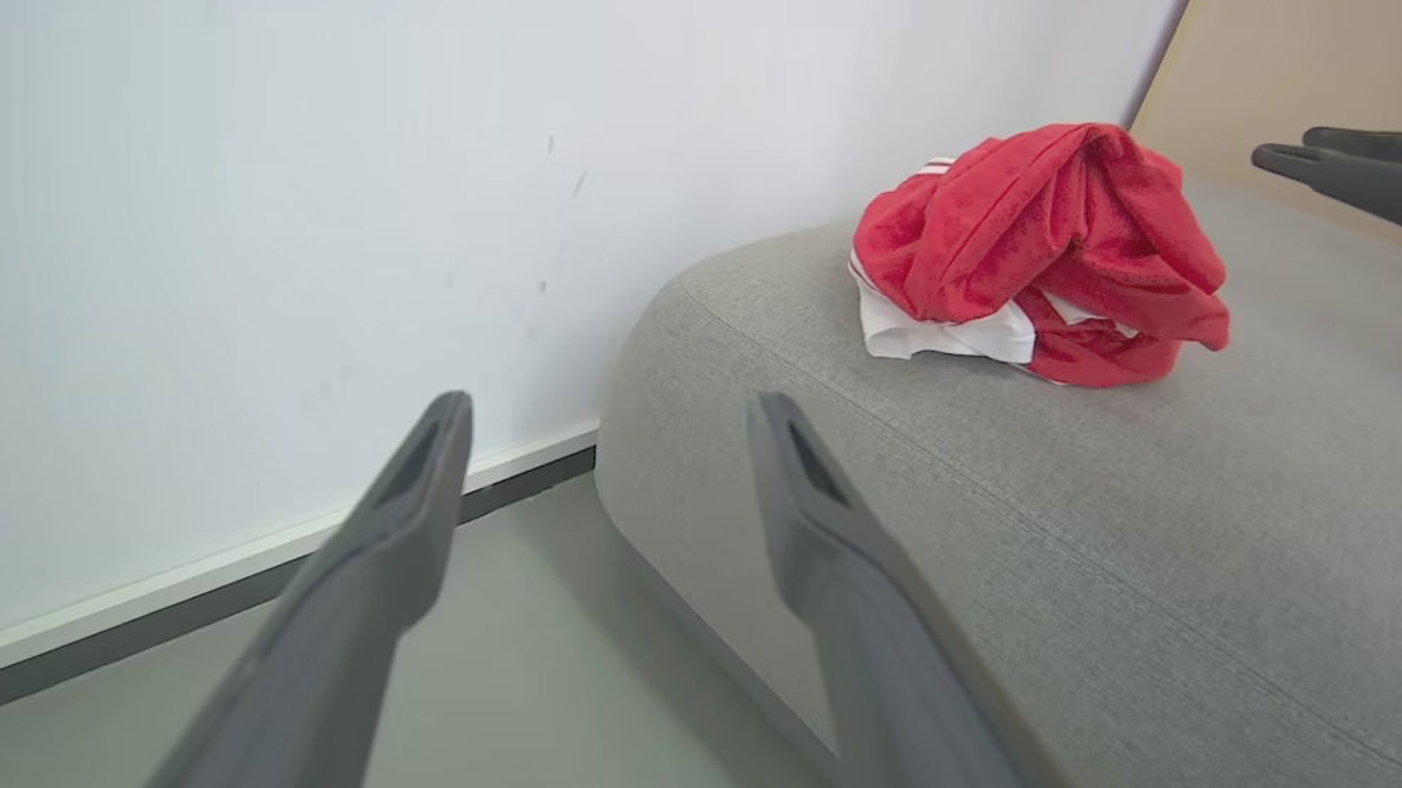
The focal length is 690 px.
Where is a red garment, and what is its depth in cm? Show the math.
Location: (1056, 215)
Edge pixels: (936, 321), (1187, 207)
Size in the image = sqrt((1187 - 936)^2 + (321 - 207)^2) = 276 px
True size: about 15.3 cm
Distance from the camera = focal length * true size / size in the image = 690 * 15.3 / 276 = 38.2 cm
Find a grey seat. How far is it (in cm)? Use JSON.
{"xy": [1209, 544], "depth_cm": 32.7}
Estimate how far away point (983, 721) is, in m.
0.064
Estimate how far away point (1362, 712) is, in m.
0.273
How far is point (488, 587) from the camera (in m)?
0.656
